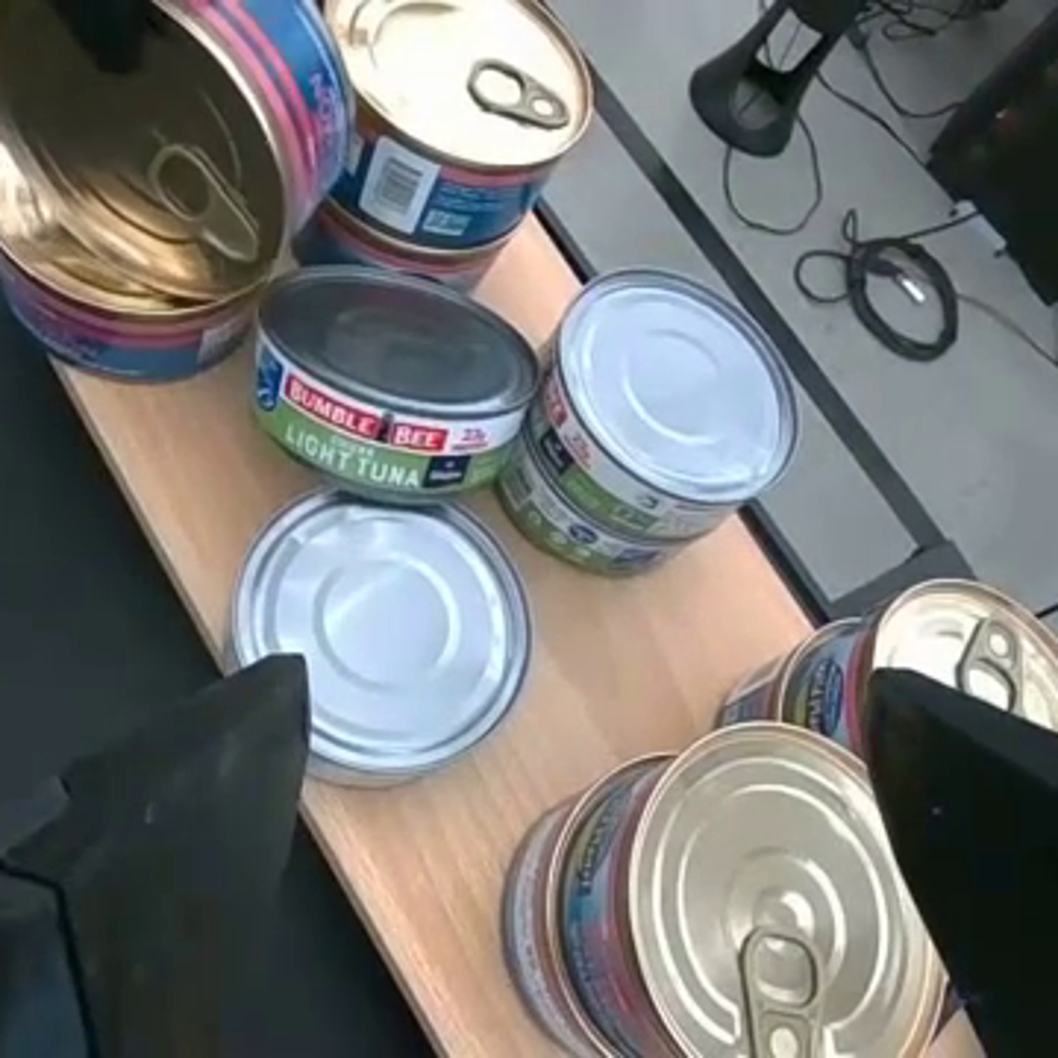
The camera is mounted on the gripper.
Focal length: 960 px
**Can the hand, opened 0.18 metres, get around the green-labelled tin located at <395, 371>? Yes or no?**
Yes

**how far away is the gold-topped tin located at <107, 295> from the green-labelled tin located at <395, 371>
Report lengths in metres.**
0.082

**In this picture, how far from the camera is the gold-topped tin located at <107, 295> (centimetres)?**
26.3

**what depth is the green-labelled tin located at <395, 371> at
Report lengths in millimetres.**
267

